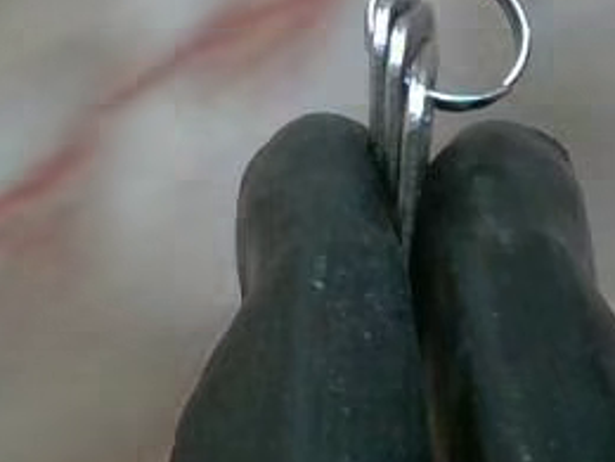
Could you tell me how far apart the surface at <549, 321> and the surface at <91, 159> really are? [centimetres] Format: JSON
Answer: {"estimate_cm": 12.1}
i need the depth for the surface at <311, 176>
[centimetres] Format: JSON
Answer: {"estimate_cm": 8.5}
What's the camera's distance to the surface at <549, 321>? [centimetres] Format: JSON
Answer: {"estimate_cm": 6.6}
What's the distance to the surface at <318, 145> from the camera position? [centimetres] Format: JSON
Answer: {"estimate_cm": 8.9}
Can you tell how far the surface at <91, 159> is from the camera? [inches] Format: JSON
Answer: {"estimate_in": 6.8}
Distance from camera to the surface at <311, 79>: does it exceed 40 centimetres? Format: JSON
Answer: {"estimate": false}
